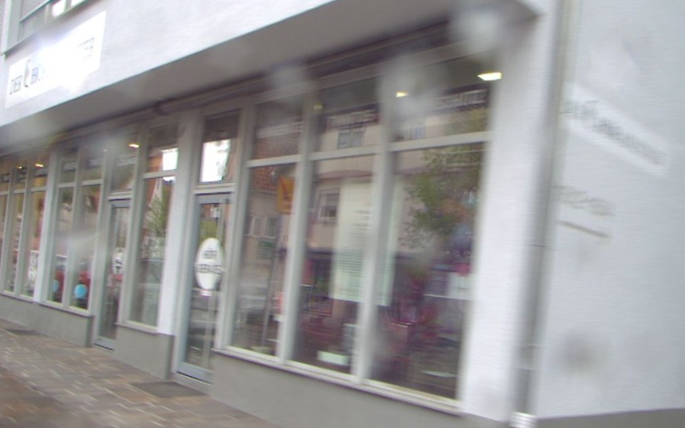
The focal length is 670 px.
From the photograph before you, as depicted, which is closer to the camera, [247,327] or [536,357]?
[536,357]

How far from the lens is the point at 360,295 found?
6.53 meters

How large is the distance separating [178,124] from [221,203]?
1.89 meters

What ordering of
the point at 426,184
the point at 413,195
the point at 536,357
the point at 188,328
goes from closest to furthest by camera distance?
the point at 536,357 → the point at 188,328 → the point at 426,184 → the point at 413,195

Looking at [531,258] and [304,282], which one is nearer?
[531,258]

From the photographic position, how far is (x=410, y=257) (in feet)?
37.0

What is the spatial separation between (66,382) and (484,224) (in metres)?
5.29

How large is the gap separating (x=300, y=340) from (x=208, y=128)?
322 cm

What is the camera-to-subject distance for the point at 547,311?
16.1 feet

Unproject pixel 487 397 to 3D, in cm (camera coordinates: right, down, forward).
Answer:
(104, 126, 461)

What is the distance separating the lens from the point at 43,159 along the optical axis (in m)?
14.3

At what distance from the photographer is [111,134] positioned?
1078 cm

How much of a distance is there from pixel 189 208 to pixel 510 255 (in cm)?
501

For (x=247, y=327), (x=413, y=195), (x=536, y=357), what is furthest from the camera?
(x=413, y=195)

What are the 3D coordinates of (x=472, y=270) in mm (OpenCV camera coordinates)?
(1071, 448, 5431)

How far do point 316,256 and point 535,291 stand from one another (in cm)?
294

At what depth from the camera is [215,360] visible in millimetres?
7778

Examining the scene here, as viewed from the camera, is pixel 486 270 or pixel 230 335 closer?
pixel 486 270

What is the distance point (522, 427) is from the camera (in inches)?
176

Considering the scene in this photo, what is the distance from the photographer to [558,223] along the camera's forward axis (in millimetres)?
4999

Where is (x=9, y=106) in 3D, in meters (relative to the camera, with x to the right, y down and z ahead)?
(-5.28, -1.59, 11.52)

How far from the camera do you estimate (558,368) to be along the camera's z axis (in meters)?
5.01

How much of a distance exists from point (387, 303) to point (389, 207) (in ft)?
2.77
